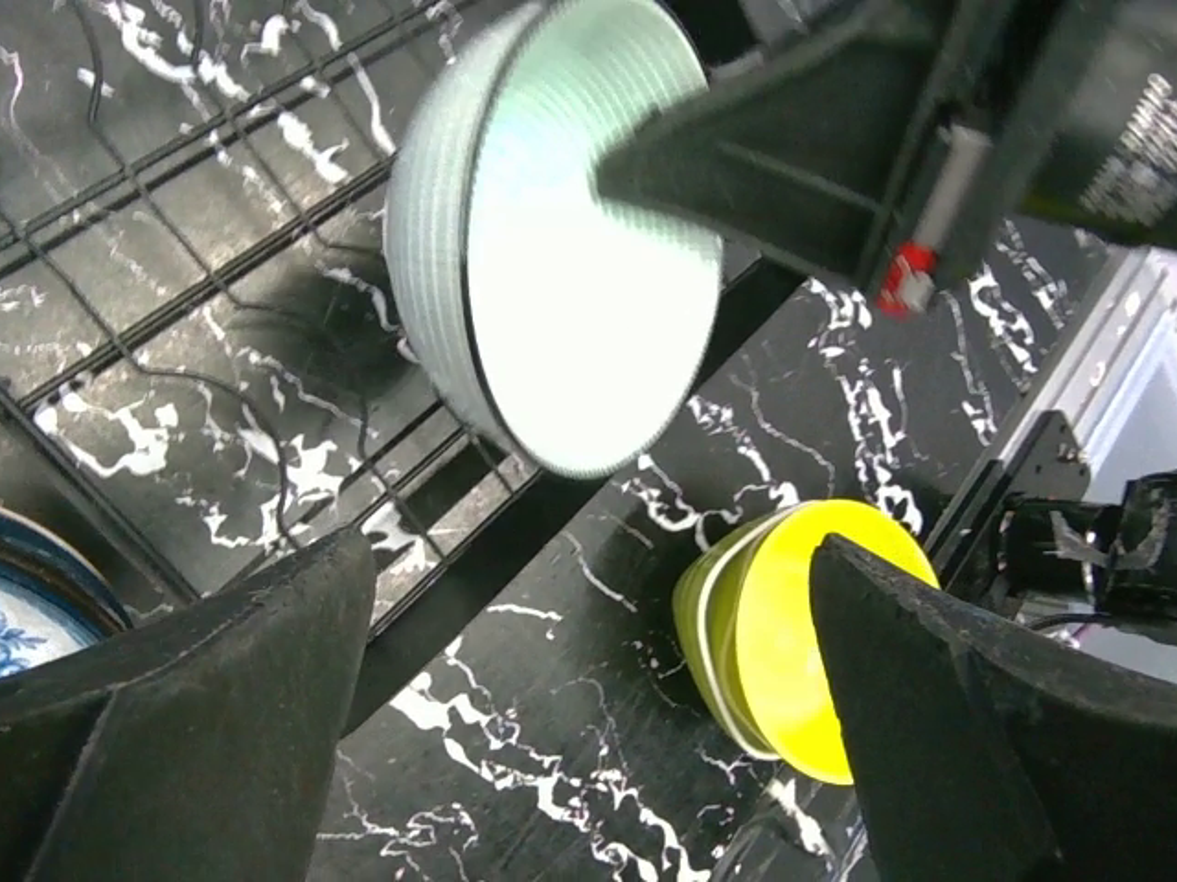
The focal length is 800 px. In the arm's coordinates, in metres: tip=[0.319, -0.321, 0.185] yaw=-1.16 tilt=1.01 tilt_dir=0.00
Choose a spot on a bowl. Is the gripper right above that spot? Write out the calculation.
Bowl: pixel (554, 280)
Where the gripper would land: (343, 501)
Error right in the image ≈ 0.030 m
Error up in the image ≈ 0.066 m
Image right, in the arm's axes = (cos(yaw), sin(yaw)) = (cos(-1.16), sin(-1.16)) = (0.399, -0.917)
Image up, in the arm's axes = (-sin(yaw), cos(yaw)) = (0.917, 0.399)
Move = error right × image right + error up × image up = 0.030 × (0.399, -0.917) + 0.066 × (0.917, 0.399) = (0.072, -0.001) m
New position = tip + move = (0.319, -0.321) + (0.072, -0.001) = (0.391, -0.322) m
Distance to move = √(0.072² + (-0.001)²) = 0.072 m
Lined up (within 0.02 m)? 0.072 ≥ 0.02, so no
